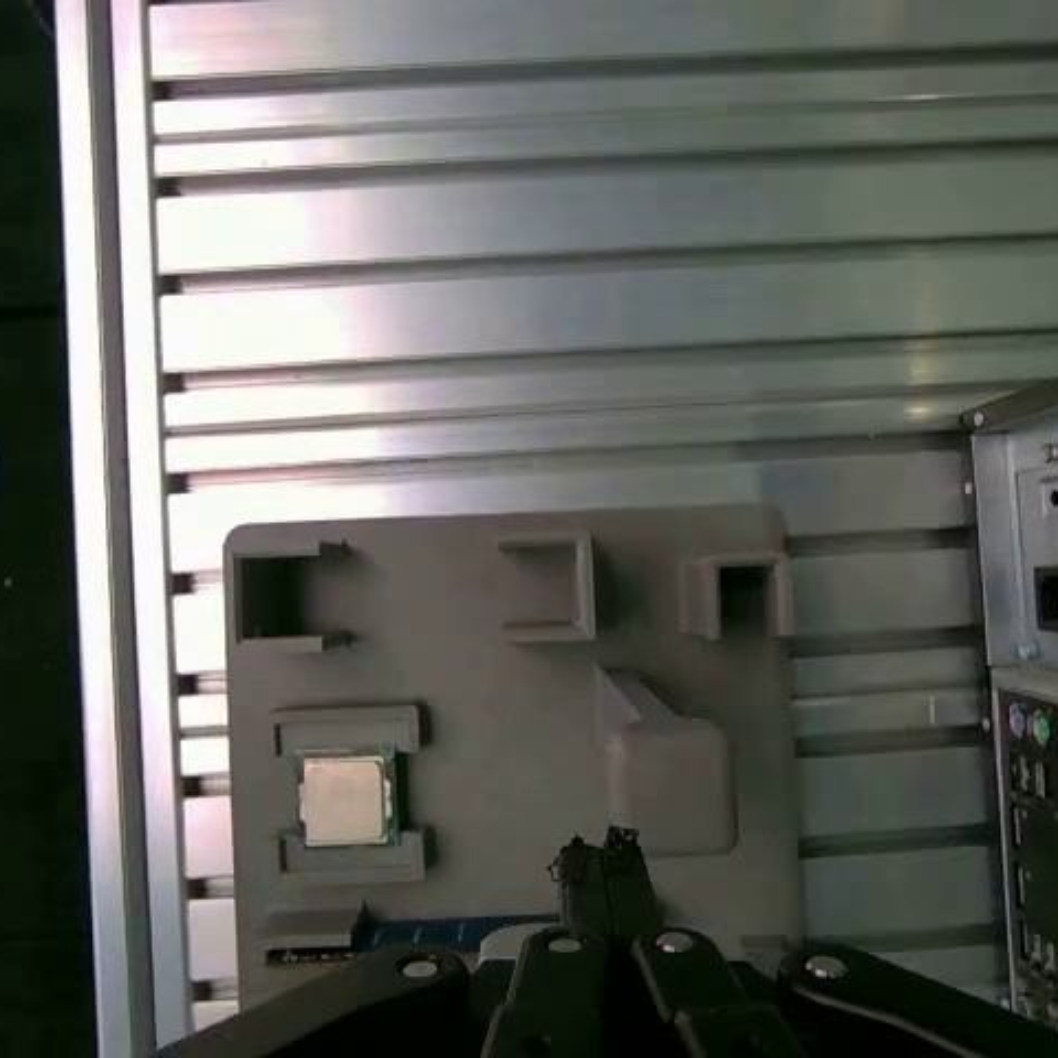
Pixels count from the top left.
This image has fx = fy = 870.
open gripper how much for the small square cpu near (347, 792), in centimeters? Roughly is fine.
3 centimeters.
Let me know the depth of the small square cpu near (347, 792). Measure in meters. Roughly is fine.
0.32 meters.
